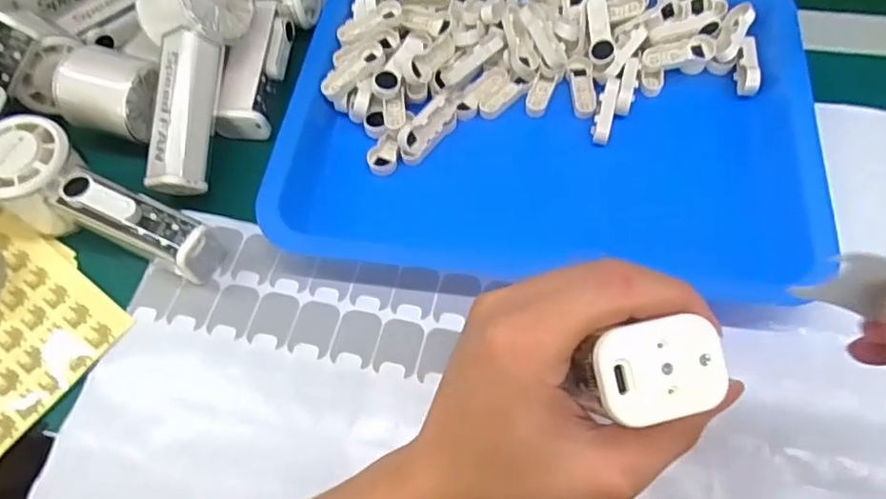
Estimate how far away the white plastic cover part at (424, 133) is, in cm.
39.8
